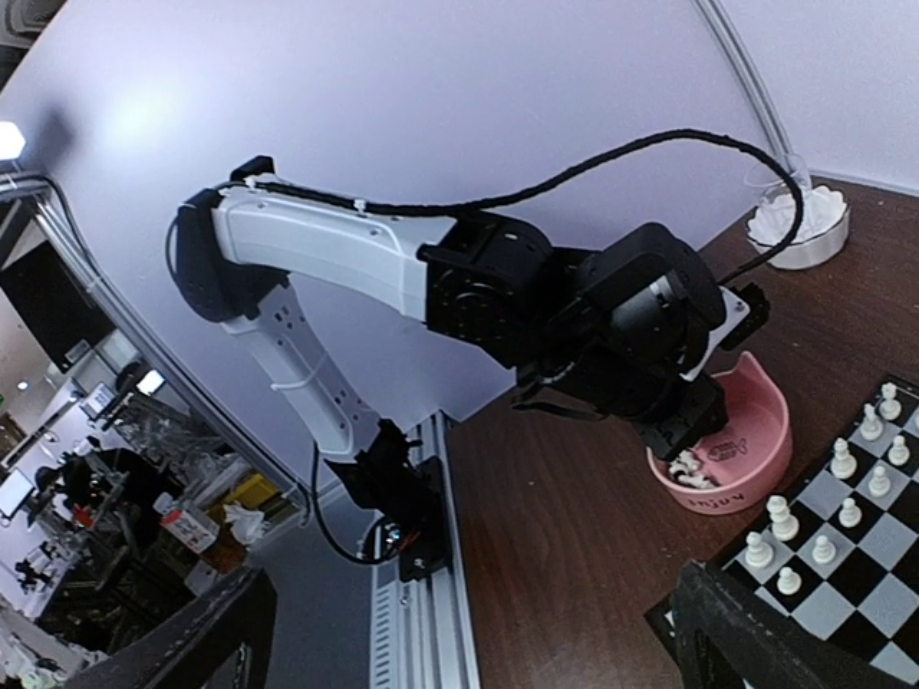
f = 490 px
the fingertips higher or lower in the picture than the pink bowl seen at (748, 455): lower
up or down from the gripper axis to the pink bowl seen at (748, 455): down
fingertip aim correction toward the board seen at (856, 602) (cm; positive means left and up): -23.6, -14.0
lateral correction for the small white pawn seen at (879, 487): right
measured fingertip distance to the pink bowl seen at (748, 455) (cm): 35.0
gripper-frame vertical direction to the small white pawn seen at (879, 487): down
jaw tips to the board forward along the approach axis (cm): 5.8
